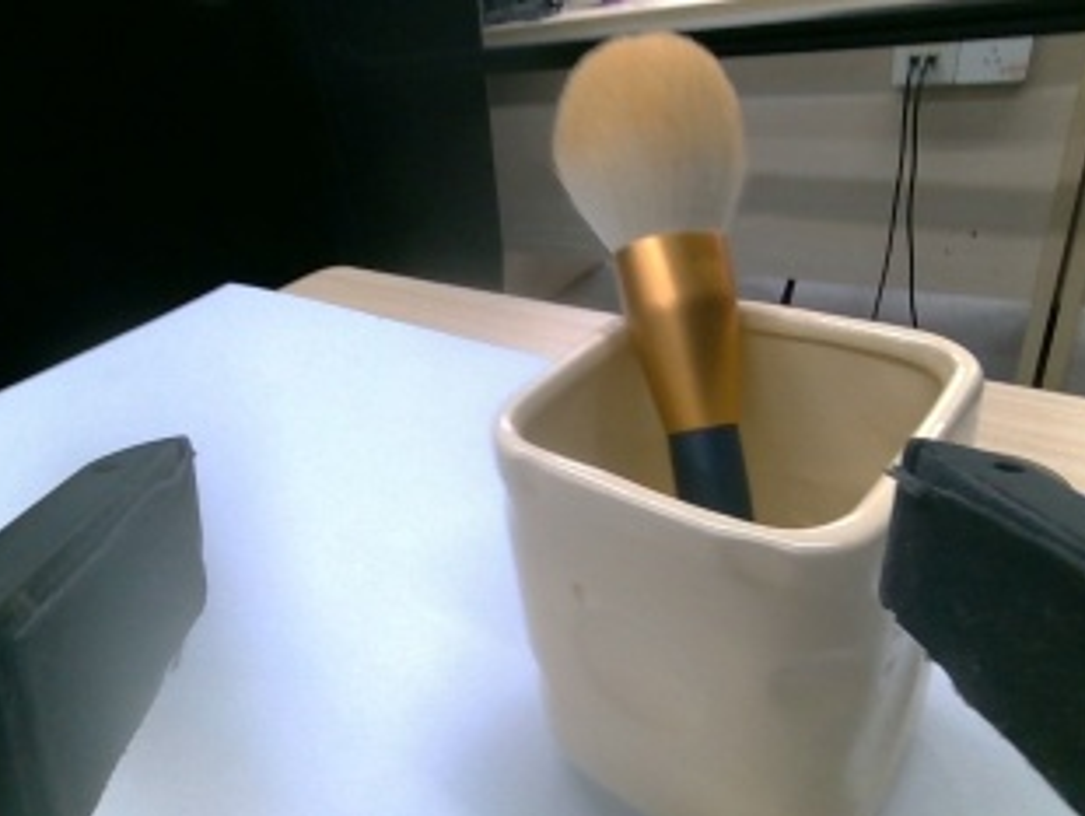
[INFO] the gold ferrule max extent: 44 mm
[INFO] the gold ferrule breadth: 24 mm
